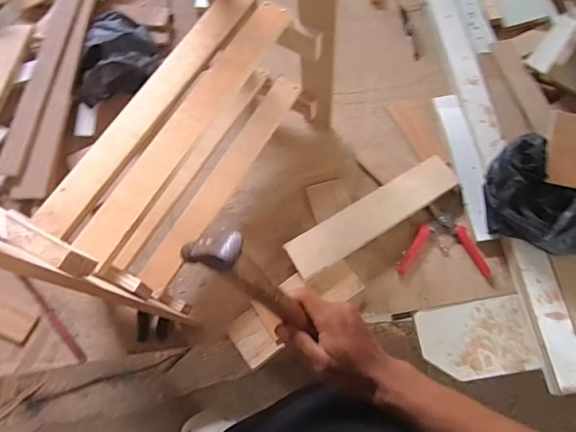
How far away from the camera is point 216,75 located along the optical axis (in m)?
0.58

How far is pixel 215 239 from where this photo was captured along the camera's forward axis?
784 millimetres

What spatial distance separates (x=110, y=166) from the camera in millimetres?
537

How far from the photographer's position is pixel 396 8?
0.92 meters

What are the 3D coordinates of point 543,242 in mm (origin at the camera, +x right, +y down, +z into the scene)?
(403, 42, 671)

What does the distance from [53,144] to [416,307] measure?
0.72 meters

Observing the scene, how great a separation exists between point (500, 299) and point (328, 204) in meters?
0.34

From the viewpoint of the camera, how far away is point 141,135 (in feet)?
1.79

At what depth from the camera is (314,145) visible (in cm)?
83.6

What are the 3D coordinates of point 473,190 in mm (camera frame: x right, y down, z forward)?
(331, -46, 758)

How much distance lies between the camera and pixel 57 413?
54.41 inches

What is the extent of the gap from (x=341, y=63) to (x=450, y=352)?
23.54 inches

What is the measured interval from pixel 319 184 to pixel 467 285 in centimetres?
31.4

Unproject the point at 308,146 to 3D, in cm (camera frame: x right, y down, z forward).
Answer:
(4.1, -13.6, 83.5)

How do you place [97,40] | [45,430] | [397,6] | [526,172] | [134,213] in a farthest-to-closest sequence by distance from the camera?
1. [45,430]
2. [397,6]
3. [97,40]
4. [526,172]
5. [134,213]

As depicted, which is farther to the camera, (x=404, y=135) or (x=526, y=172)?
(x=404, y=135)

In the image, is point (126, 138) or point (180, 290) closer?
point (126, 138)

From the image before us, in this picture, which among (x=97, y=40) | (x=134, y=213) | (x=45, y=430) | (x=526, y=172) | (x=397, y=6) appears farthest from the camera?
(x=45, y=430)

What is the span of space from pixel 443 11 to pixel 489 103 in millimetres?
242

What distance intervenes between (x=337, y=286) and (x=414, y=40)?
563 mm

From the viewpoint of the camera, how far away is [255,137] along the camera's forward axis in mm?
741

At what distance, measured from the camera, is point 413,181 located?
0.76m

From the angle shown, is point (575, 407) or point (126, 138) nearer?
point (126, 138)
